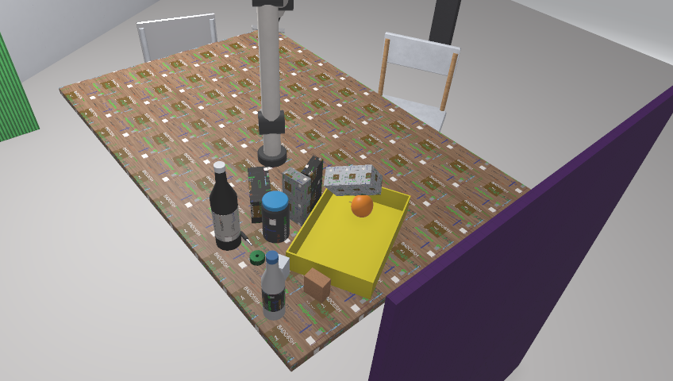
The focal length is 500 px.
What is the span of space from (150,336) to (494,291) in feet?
5.613

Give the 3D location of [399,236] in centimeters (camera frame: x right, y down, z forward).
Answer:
(19.9, 14.6, 157.8)

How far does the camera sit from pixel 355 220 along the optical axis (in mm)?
1616

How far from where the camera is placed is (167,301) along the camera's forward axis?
239.4 cm

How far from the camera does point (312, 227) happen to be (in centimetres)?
157.7

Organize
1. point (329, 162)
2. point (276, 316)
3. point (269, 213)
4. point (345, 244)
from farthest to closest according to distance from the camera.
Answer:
point (329, 162), point (345, 244), point (269, 213), point (276, 316)

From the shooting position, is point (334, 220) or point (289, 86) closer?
point (334, 220)

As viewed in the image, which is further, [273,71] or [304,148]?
[304,148]

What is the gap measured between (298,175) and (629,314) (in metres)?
1.987

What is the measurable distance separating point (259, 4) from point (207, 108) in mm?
718

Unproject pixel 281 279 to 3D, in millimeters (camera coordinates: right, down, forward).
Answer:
(-137, 219, 1240)

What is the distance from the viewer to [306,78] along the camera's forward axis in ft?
7.423

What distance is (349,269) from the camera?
1466 mm

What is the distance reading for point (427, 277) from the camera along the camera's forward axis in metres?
0.753

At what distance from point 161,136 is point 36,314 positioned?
44.68 inches

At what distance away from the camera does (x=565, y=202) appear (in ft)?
3.514

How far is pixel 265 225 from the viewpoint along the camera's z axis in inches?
58.39
